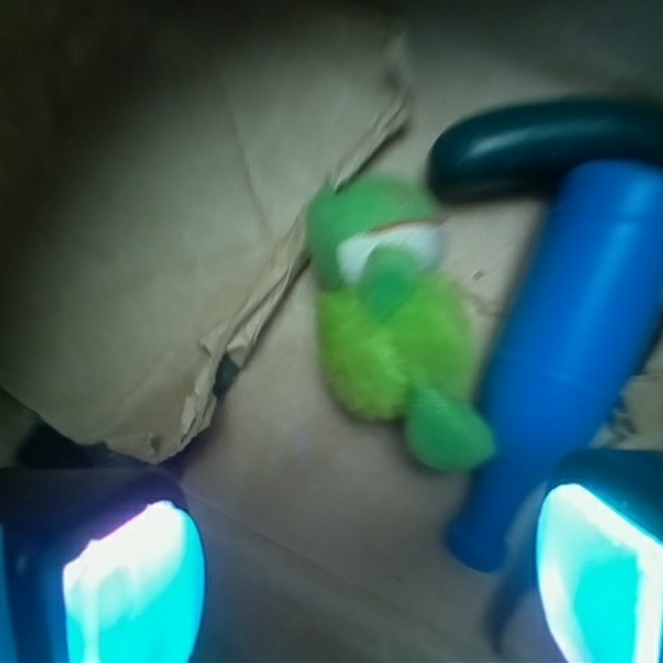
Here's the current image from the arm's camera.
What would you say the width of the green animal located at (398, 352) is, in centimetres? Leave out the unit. 3.5
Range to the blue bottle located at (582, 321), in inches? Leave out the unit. 4.1
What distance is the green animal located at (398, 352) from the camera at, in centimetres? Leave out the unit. 10.1
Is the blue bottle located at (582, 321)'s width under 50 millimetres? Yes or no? Yes.
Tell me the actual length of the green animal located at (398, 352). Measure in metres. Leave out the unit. 0.068
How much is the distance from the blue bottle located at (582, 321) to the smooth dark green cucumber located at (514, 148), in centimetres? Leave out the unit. 4.9
